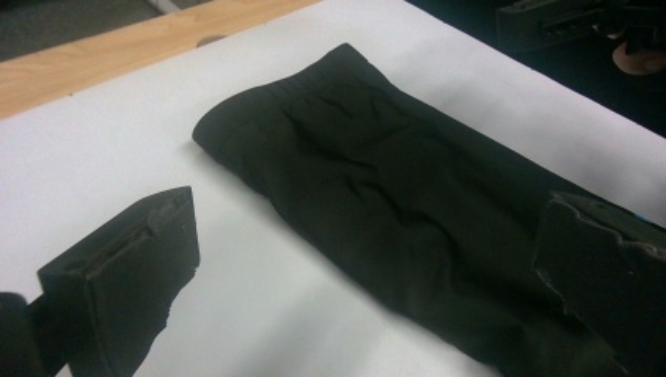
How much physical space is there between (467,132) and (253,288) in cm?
21.4

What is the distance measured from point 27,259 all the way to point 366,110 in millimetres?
241

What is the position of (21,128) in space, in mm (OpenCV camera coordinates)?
(-215, -42, 234)

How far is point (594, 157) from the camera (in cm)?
32.0

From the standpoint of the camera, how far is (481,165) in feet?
0.890

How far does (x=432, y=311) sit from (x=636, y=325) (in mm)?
141

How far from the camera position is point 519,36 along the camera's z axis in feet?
0.563

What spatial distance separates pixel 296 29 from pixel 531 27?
26.3cm

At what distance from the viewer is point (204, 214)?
0.712 feet

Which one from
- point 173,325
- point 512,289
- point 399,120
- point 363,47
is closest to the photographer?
point 173,325

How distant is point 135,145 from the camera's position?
241 mm

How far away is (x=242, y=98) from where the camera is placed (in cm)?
24.0

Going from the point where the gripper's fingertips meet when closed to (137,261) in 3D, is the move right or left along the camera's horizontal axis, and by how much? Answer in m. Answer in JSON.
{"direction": "left", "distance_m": 0.048}

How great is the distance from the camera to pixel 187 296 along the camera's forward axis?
0.609 ft

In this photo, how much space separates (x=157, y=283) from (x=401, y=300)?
0.500 feet

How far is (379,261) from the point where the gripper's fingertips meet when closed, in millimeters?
104

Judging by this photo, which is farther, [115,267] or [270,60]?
[270,60]

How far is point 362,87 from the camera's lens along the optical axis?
0.294 m

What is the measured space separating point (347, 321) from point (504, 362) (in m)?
0.086

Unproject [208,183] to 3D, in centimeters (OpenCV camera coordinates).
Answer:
(-8.5, -0.4, 23.1)

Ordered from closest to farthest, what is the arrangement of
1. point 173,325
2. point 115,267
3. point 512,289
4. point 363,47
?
point 115,267 → point 173,325 → point 512,289 → point 363,47

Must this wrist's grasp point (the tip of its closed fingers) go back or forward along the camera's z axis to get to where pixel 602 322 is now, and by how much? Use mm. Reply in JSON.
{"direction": "back", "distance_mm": 46}

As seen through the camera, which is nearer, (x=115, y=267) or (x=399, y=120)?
(x=115, y=267)

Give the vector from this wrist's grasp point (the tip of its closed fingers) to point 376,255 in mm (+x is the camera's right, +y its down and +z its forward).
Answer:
(17, 34, 98)

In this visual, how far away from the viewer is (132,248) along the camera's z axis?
0.211 feet

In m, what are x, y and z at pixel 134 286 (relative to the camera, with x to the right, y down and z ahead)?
(-0.038, 0.019, 0.065)
